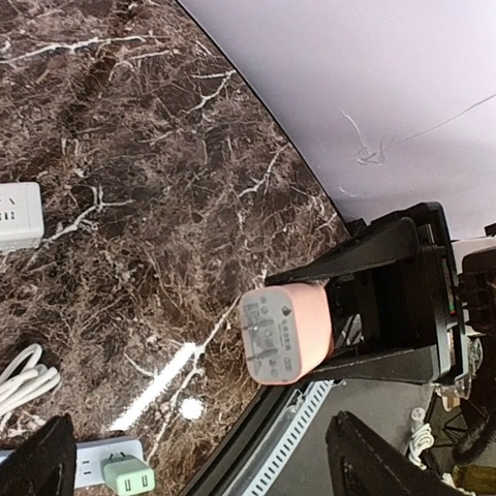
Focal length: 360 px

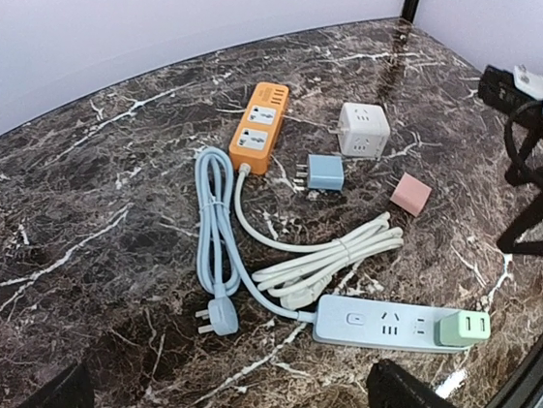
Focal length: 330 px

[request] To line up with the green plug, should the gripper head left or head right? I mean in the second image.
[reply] right
